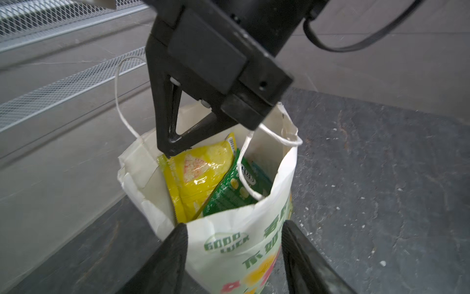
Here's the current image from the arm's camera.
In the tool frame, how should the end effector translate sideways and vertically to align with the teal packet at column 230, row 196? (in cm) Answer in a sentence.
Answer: To center the teal packet at column 230, row 196 on the tool axis, the gripper moves 0.4 centimeters left and 9.6 centimeters down.
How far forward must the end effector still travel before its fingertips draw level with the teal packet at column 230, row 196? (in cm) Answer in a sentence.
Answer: The forward distance from the fingertips along the approach axis to the teal packet at column 230, row 196 is 12.5 centimeters.
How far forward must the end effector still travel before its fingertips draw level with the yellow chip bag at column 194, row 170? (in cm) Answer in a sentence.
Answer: The forward distance from the fingertips along the approach axis to the yellow chip bag at column 194, row 170 is 14.7 centimeters.
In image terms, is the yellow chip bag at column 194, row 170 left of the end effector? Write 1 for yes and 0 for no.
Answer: 1
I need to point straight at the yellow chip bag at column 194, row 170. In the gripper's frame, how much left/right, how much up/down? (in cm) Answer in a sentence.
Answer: The alignment correction needed for the yellow chip bag at column 194, row 170 in gripper coordinates is 5.9 centimeters left and 6.7 centimeters down.
